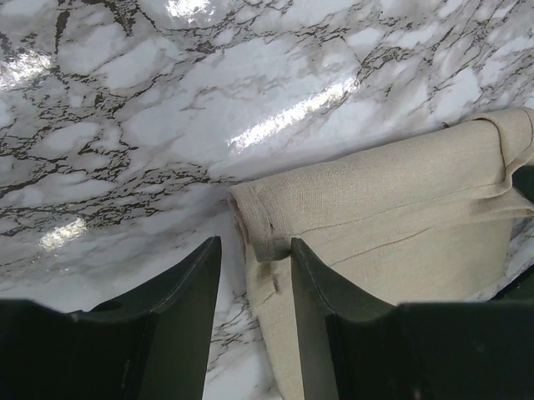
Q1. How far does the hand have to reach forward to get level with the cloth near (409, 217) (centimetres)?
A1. 5.7 cm

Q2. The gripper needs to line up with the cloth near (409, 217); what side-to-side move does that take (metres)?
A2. Right by 0.104 m

